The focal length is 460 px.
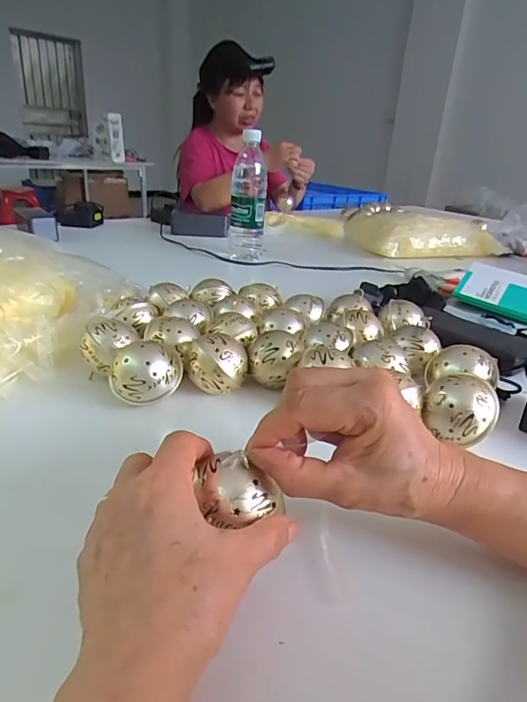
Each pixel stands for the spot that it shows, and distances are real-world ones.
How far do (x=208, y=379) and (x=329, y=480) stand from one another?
191mm

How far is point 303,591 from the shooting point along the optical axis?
0.25 metres

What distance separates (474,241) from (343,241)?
293mm

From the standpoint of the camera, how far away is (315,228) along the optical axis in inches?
47.31

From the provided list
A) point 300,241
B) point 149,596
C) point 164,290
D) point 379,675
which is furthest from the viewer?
point 300,241

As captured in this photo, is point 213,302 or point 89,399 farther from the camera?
point 213,302

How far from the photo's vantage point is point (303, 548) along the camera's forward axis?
26.8cm

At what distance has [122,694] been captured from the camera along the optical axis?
0.466 ft

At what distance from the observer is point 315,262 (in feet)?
3.66

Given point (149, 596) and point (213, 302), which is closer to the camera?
point (149, 596)

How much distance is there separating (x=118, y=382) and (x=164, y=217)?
910mm

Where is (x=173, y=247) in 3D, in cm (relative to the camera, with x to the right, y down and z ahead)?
(-19.6, -22.5, 100.3)

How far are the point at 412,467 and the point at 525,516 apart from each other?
6.7 cm

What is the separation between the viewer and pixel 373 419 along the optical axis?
0.737ft

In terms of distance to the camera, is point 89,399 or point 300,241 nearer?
point 89,399

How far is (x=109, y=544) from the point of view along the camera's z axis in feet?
0.63

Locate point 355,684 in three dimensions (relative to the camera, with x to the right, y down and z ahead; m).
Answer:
(0.042, 0.151, 0.210)

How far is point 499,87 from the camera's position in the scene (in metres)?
0.57

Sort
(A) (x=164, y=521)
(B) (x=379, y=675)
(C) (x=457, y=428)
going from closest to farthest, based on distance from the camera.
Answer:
(A) (x=164, y=521) → (B) (x=379, y=675) → (C) (x=457, y=428)

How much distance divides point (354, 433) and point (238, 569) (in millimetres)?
84

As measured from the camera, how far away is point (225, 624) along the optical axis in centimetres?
17.3

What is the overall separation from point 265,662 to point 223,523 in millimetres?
64

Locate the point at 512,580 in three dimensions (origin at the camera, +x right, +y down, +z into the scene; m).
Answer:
(0.138, 0.127, 0.256)
